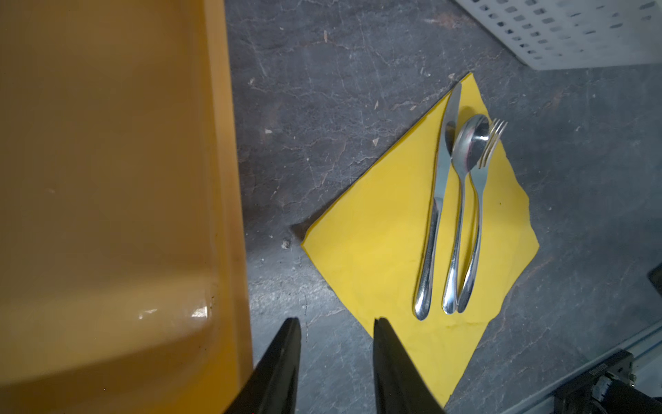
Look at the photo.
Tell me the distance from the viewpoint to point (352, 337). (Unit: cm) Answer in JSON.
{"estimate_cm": 18.0}
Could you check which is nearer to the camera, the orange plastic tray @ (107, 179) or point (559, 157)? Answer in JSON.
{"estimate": "orange plastic tray @ (107, 179)"}
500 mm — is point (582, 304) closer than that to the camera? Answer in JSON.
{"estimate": true}
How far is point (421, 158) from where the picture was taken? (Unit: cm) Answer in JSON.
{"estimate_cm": 18.6}
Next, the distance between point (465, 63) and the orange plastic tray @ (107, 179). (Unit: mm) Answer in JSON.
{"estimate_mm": 259}
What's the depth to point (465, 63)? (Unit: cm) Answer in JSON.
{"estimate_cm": 19.7}
